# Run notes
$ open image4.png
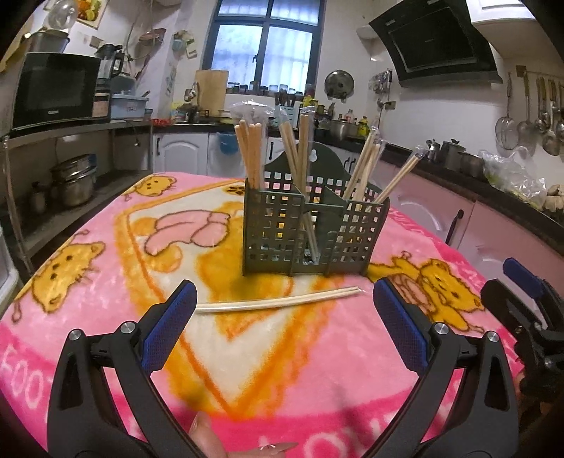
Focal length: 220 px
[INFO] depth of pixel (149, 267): 24.0 cm
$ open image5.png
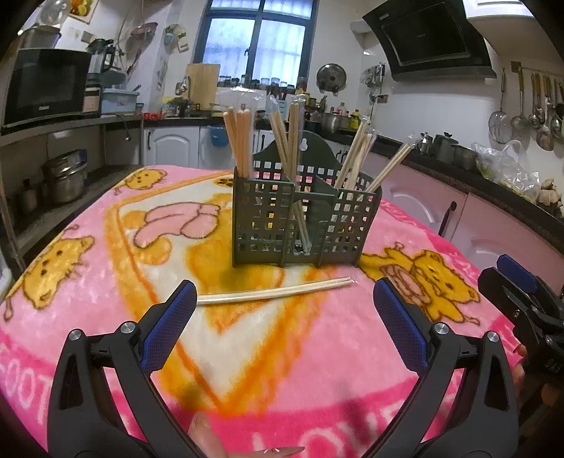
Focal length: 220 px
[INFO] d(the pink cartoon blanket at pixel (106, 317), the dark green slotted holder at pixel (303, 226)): 24.8 cm
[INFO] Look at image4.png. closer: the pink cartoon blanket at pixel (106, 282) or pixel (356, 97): the pink cartoon blanket at pixel (106, 282)
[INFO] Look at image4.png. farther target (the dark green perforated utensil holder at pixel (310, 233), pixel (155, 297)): the dark green perforated utensil holder at pixel (310, 233)
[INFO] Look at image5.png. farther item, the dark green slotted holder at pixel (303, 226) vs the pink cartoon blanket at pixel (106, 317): the dark green slotted holder
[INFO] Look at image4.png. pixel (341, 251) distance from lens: 27.2 cm
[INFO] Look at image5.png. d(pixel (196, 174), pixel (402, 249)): 57.9 cm
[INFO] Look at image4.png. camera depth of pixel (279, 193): 22.6 cm
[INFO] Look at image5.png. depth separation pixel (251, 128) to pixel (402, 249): 18.0 cm
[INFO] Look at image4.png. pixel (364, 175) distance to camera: 29.8 cm
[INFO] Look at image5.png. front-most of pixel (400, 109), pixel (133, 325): pixel (133, 325)
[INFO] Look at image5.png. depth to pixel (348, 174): 30.2 cm
